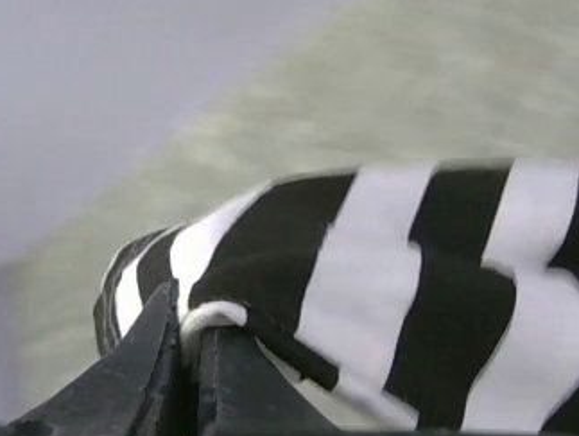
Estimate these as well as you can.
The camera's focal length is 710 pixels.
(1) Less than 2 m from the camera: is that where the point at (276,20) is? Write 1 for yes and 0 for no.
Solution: 1
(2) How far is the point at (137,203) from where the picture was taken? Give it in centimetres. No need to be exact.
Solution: approximately 83 cm
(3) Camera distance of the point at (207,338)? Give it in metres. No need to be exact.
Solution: approximately 0.11 m
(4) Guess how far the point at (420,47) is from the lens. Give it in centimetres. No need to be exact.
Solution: approximately 62 cm
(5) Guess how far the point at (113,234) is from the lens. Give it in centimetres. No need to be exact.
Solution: approximately 85 cm
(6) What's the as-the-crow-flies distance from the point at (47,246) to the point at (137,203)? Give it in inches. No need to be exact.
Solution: approximately 8 in
